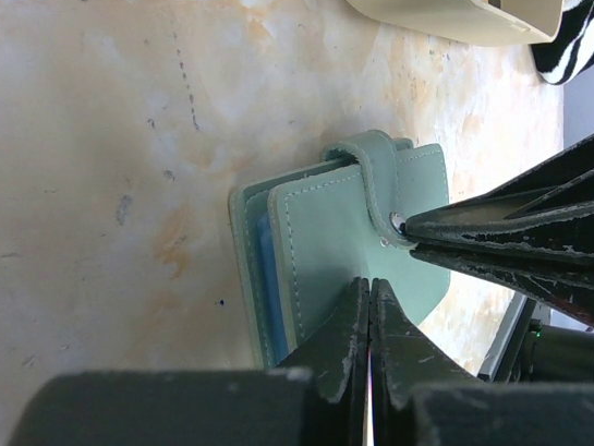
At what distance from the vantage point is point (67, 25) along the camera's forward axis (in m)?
0.09

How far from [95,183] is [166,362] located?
4.4cm

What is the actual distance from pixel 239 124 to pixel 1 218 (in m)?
0.06

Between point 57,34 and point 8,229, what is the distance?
0.04m

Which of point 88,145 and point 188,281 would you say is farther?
point 188,281

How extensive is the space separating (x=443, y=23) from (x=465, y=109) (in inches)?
4.08

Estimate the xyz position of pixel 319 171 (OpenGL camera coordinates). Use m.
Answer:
(0.008, 0.016, -0.147)

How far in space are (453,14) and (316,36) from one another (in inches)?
1.75

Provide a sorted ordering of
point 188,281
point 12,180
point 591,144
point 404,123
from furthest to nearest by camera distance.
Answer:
1. point 404,123
2. point 591,144
3. point 188,281
4. point 12,180

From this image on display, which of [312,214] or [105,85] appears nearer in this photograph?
[105,85]

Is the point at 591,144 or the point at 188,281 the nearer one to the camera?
the point at 188,281

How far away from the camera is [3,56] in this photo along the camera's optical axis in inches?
3.36

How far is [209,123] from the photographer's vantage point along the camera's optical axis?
0.12 metres

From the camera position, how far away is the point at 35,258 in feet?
0.30

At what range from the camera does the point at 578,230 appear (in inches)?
4.12

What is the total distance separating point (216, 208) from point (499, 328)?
313 millimetres

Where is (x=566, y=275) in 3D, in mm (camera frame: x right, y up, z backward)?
(69, -13, -111)

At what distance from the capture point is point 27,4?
8.7cm

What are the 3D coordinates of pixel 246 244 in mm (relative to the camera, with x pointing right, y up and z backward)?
(-13, -6, -128)

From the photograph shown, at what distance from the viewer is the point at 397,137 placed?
0.20m

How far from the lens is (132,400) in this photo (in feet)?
0.11

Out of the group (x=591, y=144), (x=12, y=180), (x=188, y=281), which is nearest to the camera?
(x=12, y=180)

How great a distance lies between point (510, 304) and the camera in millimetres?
378
